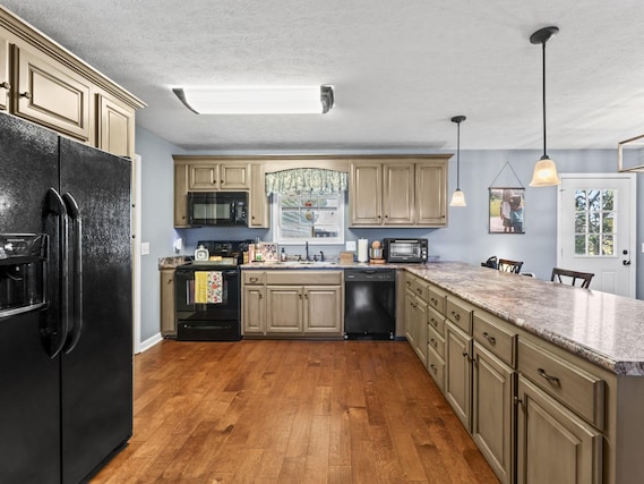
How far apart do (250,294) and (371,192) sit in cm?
193

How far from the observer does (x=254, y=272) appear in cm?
417

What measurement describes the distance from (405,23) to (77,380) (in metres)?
2.44

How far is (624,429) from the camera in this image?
93 cm

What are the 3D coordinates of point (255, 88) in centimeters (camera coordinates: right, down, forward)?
(-53, -121, 283)

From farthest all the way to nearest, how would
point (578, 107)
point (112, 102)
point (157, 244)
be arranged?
point (157, 244), point (578, 107), point (112, 102)

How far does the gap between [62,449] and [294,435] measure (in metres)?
1.16

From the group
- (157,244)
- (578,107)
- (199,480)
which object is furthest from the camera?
(157,244)

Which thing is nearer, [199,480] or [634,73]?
[199,480]

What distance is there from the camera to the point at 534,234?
465cm

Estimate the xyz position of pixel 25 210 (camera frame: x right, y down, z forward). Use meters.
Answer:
(-1.15, -0.12, 1.42)

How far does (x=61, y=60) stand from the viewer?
5.87 ft

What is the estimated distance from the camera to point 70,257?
1.58 metres

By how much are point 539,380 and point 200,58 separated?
2.59 meters

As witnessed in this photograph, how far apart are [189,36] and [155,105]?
132 centimetres

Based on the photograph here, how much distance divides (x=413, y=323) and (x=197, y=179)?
313 centimetres

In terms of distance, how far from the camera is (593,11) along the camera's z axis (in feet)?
5.84

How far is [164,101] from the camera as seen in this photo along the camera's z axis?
3.11 m

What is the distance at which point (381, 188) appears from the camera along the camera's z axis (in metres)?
4.41

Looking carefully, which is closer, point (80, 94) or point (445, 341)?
point (80, 94)

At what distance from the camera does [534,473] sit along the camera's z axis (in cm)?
132

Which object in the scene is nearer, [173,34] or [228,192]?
[173,34]

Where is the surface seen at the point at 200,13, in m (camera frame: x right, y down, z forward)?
(-0.63, -1.20, 1.87)
